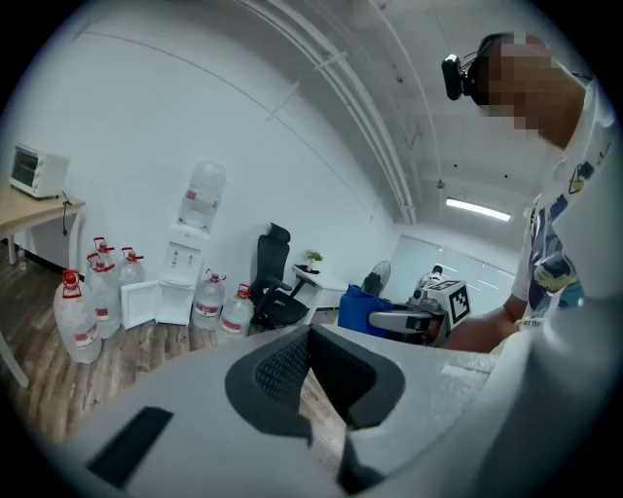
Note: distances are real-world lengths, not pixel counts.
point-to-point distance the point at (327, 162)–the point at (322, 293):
1.72 m.
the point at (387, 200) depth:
3.37 m.
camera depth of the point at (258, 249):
1.37 m.
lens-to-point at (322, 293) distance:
1.61 m.
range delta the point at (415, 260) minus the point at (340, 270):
0.64 m.
